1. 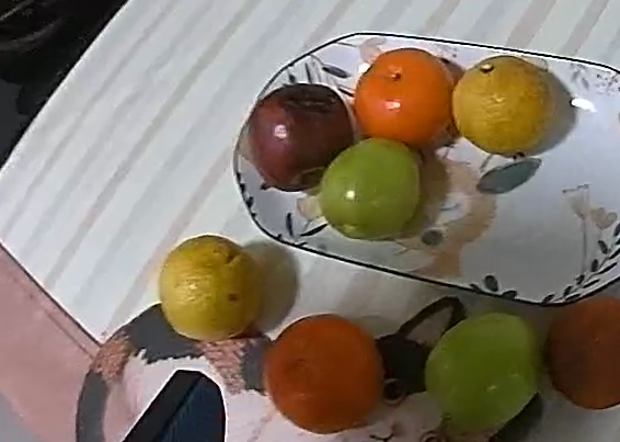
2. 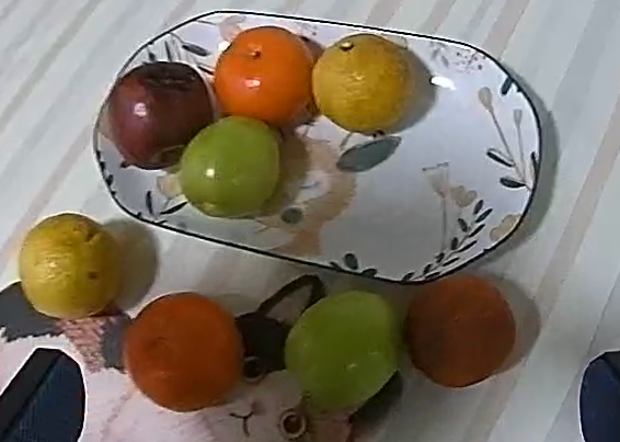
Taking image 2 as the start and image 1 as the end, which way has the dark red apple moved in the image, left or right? Right
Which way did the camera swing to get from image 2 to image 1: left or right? Left
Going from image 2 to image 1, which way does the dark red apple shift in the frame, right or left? Right
